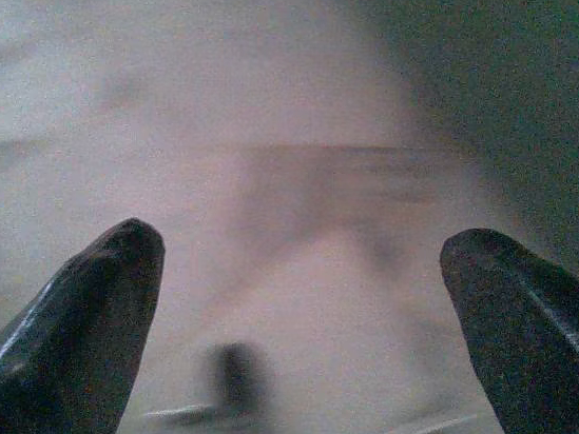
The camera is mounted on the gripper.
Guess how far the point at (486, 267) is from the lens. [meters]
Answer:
0.08m.
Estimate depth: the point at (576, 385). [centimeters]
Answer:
6cm.
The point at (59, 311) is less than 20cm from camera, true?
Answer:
Yes.
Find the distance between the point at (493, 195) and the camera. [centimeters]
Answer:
81cm.
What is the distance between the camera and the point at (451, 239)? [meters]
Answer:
0.10m.
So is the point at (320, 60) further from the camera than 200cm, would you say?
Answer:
No.
